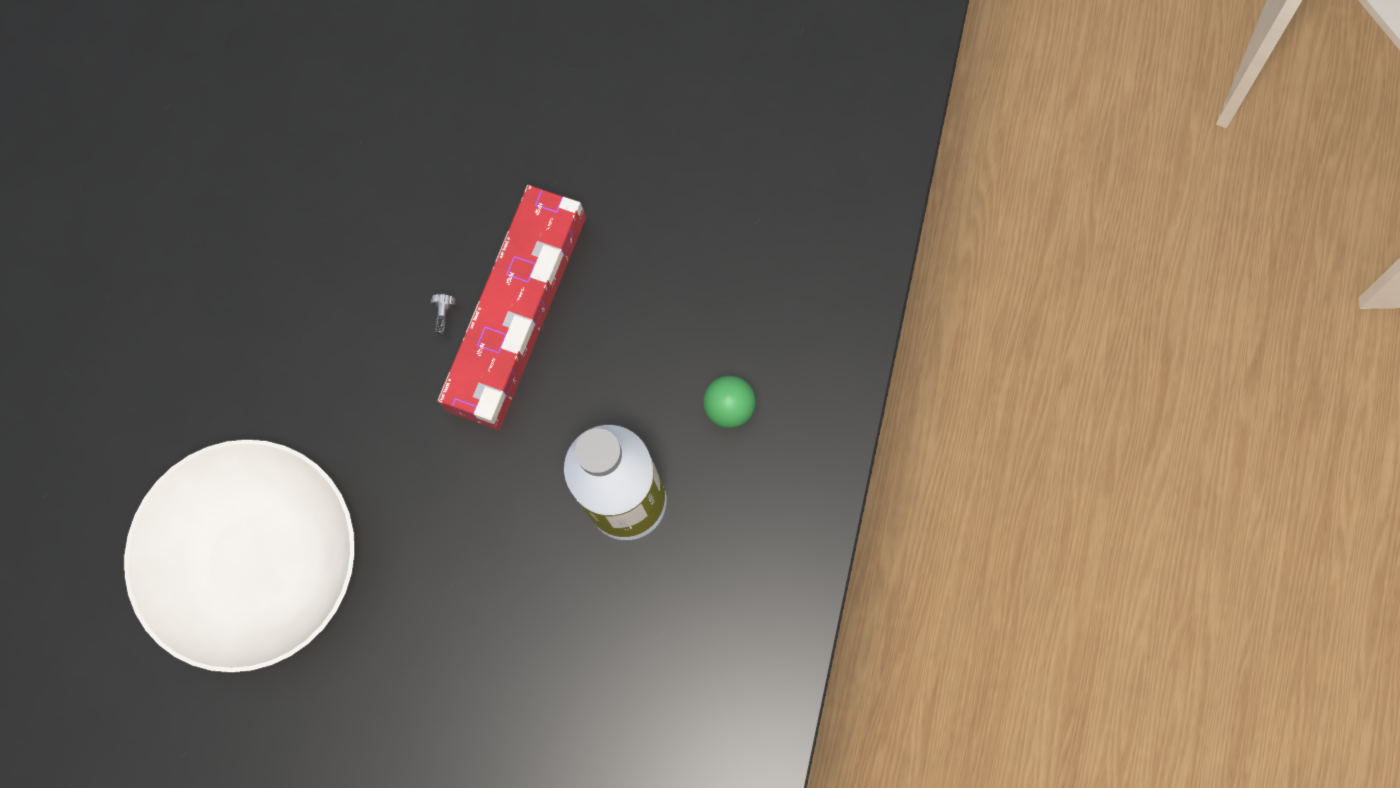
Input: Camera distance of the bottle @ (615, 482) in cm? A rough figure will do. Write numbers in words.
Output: One hundred eighteen centimetres.
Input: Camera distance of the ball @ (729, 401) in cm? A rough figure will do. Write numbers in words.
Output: One hundred thirty-one centimetres.
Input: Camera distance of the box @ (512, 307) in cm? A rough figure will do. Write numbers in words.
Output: One hundred thirty-four centimetres.
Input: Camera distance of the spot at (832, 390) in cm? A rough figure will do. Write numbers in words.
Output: One hundred thirty-four centimetres.
